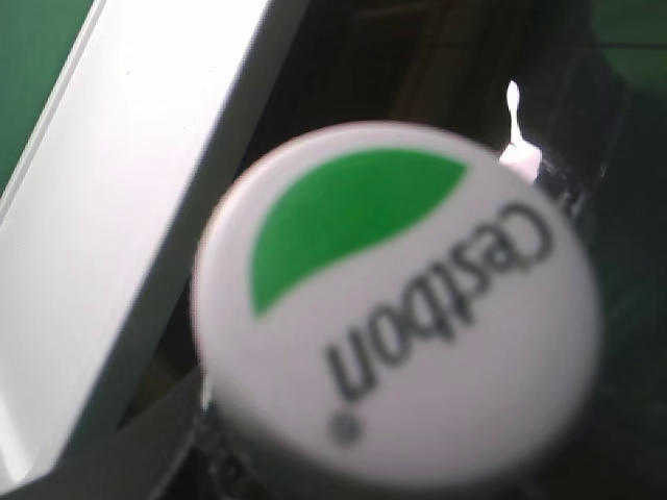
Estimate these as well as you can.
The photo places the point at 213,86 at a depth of 20 centimetres.
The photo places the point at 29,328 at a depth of 25 centimetres.
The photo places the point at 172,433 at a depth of 8 centimetres.
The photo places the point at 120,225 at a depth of 21 centimetres.
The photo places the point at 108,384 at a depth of 18 centimetres.
